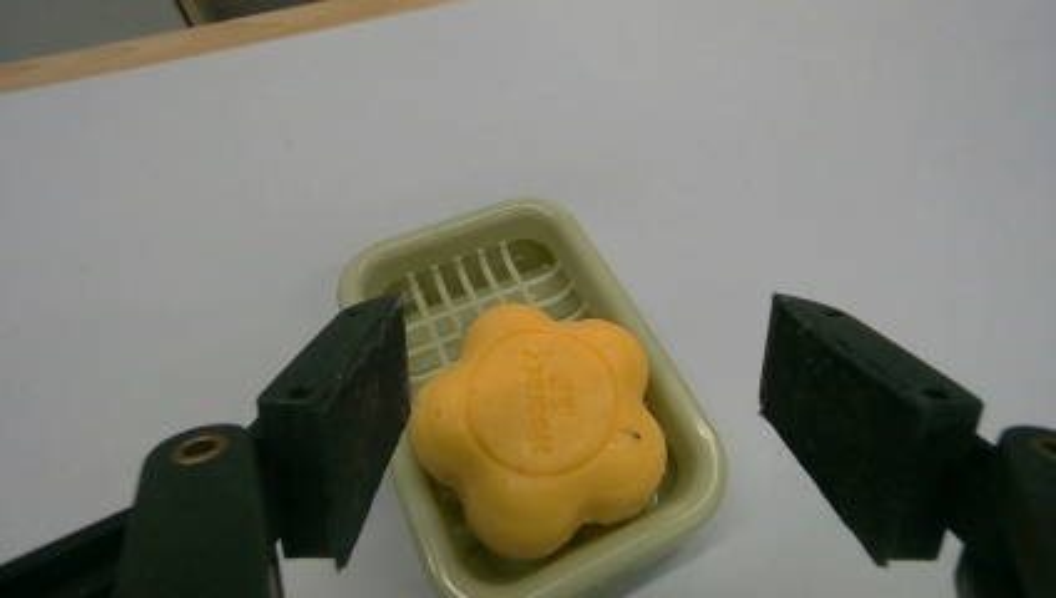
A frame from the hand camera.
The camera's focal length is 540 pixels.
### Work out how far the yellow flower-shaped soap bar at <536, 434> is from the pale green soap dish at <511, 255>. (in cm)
That's roughly 8.6 centimetres.

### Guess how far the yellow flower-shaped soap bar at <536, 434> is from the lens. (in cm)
Depth: 13.0 centimetres.

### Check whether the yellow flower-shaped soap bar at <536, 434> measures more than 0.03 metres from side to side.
yes

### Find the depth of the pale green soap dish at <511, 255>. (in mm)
201 millimetres.

